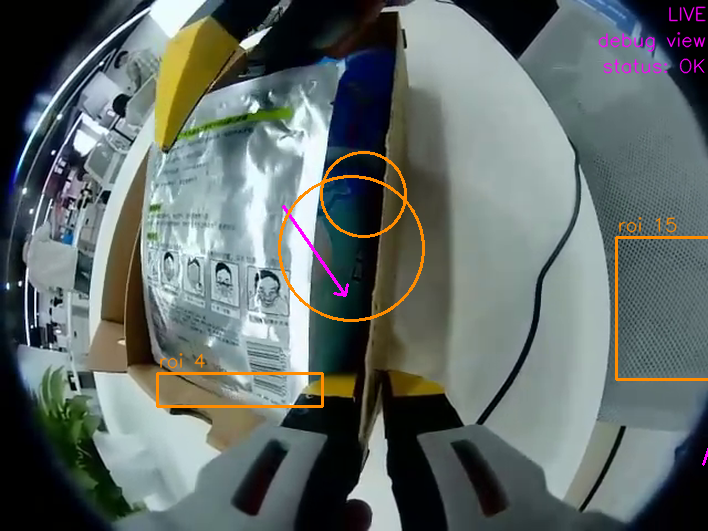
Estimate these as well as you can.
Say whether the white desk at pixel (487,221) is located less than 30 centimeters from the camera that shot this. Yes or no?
yes
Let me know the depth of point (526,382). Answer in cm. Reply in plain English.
Approximately 11.4 centimeters.
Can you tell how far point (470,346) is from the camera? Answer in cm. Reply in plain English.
It's 12.8 centimeters away.
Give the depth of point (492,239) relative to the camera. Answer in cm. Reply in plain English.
It's roughly 13.8 centimeters from the lens.
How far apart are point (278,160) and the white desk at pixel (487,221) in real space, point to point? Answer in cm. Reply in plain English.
Looks like 13.3 centimeters.
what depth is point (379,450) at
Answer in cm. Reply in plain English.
Point (379,450) sits about 12.4 centimeters away.
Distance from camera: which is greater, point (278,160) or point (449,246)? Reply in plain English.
Point (449,246) sits farther back.
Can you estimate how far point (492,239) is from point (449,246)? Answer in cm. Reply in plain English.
Just about 3.1 centimeters.
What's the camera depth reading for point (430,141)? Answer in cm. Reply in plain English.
Approximately 16.1 centimeters.
